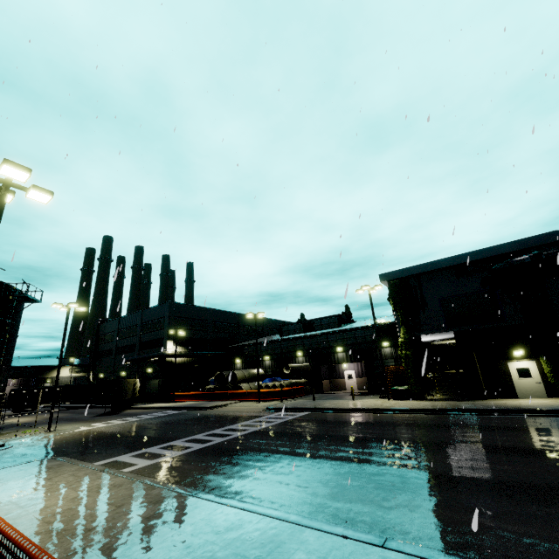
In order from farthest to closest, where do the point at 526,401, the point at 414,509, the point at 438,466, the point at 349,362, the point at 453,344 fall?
the point at 453,344
the point at 349,362
the point at 526,401
the point at 438,466
the point at 414,509

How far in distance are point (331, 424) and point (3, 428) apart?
30479mm

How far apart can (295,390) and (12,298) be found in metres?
29.3

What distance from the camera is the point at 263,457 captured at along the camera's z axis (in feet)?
36.9

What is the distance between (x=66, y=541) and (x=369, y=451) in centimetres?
959

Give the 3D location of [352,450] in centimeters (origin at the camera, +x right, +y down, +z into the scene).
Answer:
(294, 688, 1127)

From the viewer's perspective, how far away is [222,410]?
27.3 m

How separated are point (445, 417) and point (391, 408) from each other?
3.52 m

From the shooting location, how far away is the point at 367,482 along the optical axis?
8055 millimetres

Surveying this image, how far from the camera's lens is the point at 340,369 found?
125 ft

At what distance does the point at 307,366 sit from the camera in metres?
37.6

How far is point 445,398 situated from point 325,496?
63.5ft

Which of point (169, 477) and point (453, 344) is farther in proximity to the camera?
point (453, 344)

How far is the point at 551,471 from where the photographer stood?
7863 mm

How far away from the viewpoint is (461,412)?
16.8 meters

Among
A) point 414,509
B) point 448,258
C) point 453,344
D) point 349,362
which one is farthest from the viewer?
point 453,344

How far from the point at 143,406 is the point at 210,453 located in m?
28.5

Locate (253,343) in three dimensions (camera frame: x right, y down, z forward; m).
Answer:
(-4.14, 10.32, 44.94)

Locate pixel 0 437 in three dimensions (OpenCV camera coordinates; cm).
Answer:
(-2084, 1177, 2088)

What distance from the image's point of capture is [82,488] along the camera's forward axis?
855cm

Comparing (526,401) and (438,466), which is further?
(526,401)

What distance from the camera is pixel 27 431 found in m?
21.5

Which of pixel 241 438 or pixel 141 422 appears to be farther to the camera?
pixel 141 422
